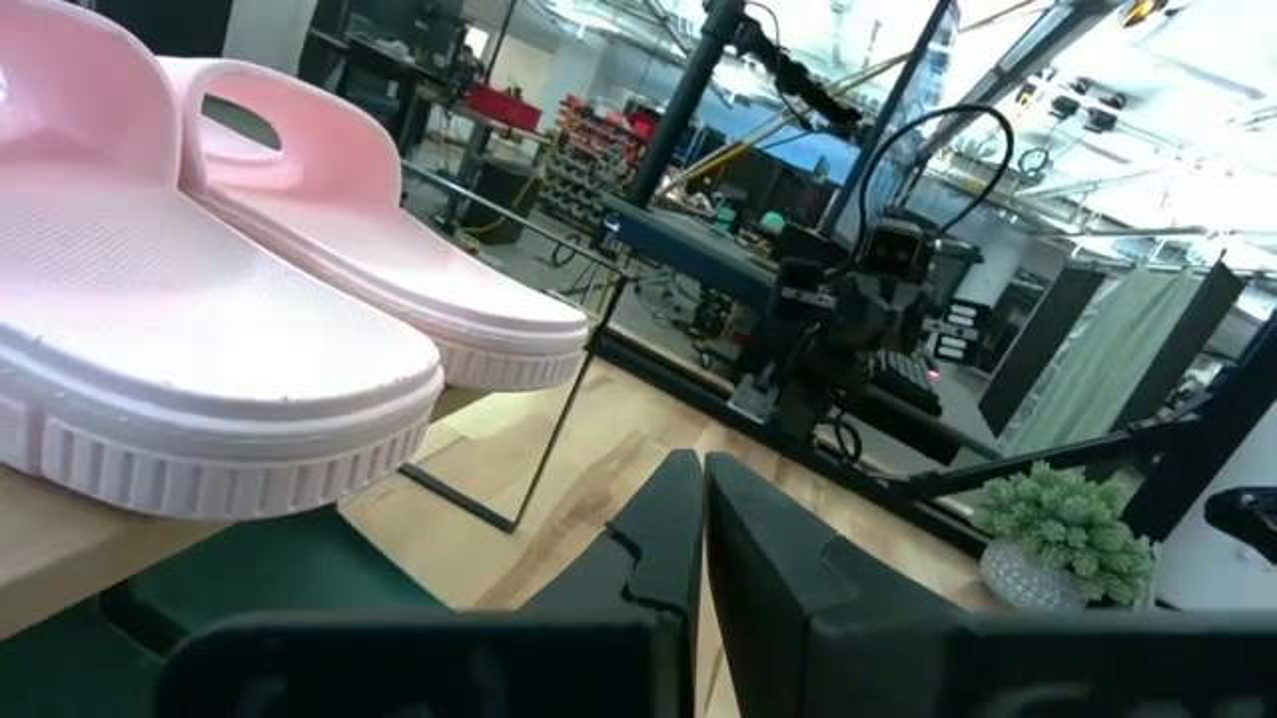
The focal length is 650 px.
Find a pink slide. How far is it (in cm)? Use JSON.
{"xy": [308, 192], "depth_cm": 25.7}
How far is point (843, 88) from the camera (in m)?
1.246
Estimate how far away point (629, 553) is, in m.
0.069
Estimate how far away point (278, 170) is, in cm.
24.6
